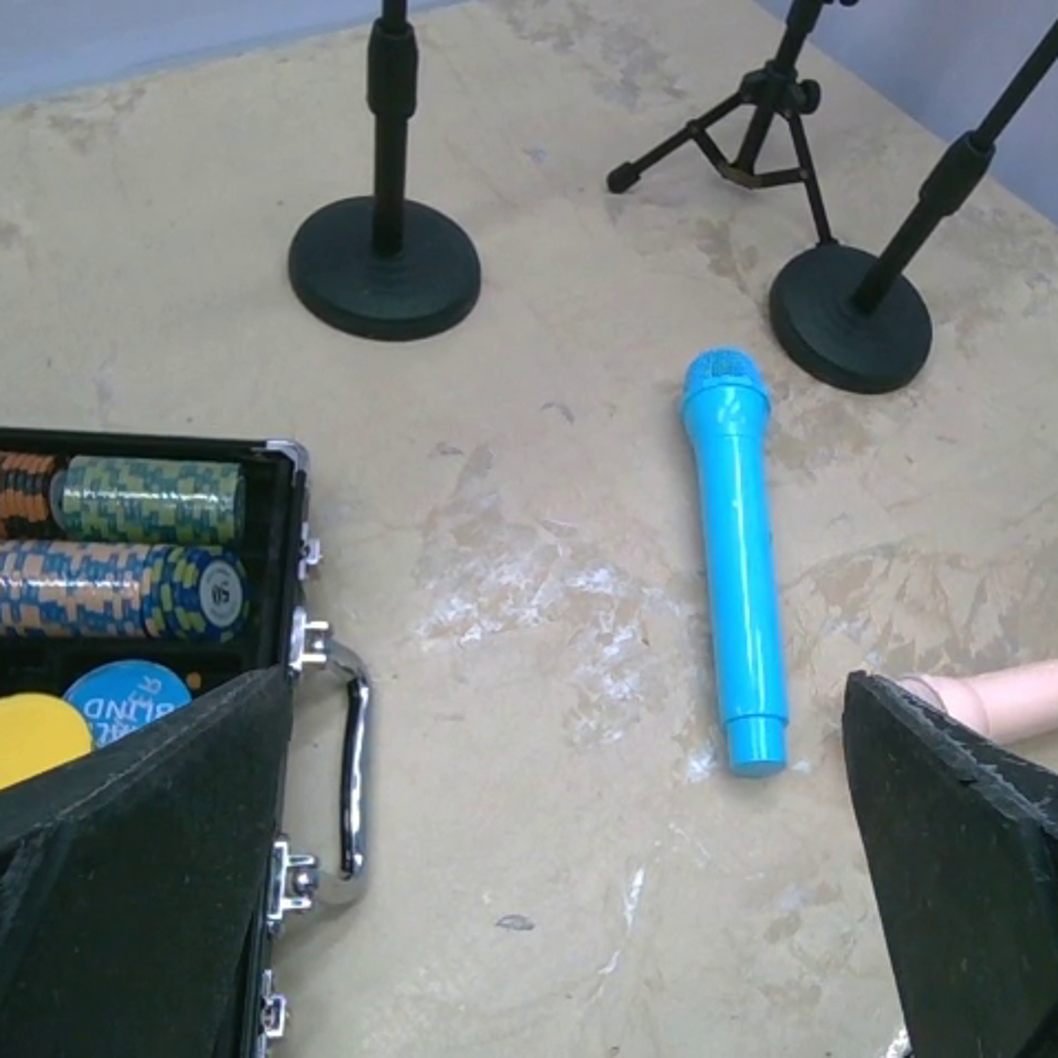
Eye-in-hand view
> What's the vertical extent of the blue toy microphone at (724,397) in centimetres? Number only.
4.7
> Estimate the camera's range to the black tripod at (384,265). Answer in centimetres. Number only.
53.8
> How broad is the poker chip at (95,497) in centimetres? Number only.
3.5
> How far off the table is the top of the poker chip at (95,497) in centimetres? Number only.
4.7
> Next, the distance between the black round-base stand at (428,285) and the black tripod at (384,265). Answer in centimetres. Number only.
2.7
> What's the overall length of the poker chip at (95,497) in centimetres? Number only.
7.3
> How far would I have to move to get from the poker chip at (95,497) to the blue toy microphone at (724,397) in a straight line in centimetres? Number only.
30.0
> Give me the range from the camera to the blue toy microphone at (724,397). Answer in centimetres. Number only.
50.1
